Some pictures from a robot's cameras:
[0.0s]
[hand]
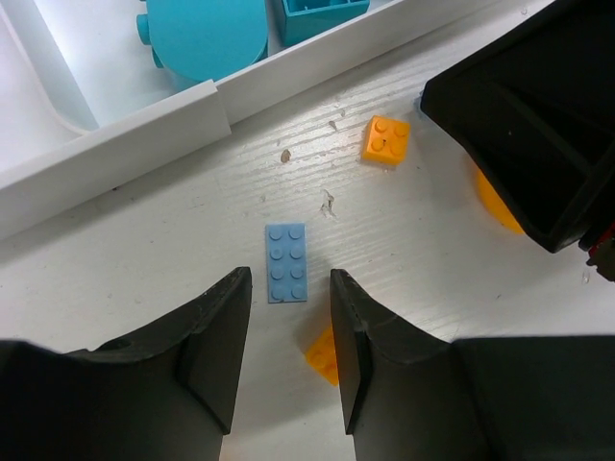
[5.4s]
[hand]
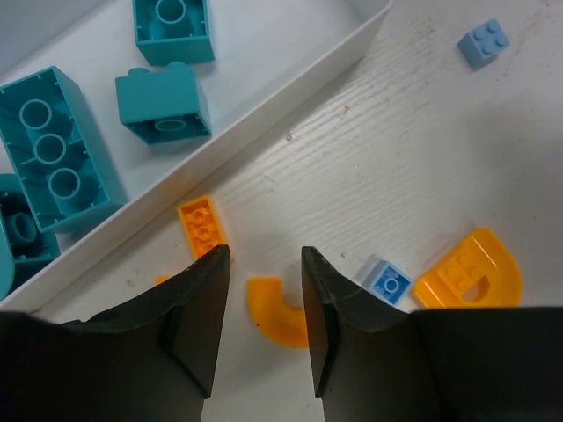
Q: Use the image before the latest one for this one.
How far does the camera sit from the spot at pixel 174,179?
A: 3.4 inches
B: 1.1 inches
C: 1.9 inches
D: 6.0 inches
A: D
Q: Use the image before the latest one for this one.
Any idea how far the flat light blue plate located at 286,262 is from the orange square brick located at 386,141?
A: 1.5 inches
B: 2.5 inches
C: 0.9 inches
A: B
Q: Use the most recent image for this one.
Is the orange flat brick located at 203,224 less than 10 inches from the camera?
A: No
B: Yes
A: B
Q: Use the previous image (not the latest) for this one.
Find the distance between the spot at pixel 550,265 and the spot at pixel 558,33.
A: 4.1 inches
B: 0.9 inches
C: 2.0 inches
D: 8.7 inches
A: A
